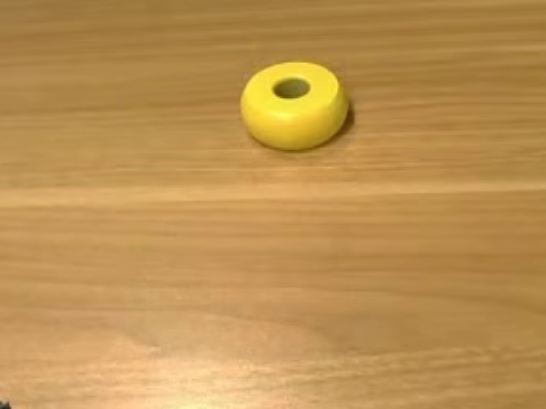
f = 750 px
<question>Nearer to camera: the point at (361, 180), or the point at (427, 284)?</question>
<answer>The point at (427, 284).</answer>
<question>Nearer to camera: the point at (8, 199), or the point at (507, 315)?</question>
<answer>The point at (507, 315).</answer>
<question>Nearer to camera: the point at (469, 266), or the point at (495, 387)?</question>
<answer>The point at (495, 387).</answer>
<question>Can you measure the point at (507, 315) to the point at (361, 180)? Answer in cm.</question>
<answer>8.9 centimetres.</answer>
